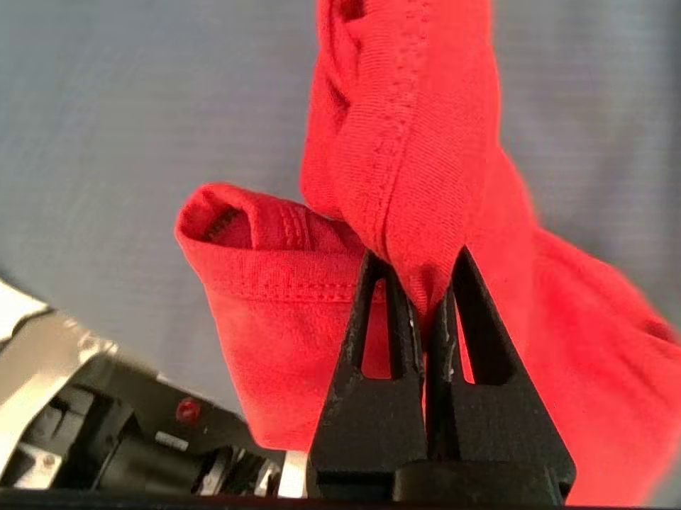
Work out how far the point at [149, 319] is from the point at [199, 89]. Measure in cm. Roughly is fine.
11cm
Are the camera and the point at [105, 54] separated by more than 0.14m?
Yes
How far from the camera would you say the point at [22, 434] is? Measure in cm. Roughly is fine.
61cm
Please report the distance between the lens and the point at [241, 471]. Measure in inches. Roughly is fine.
28in
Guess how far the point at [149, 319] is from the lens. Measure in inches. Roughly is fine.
9in
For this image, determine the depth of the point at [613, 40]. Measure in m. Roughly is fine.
0.21m
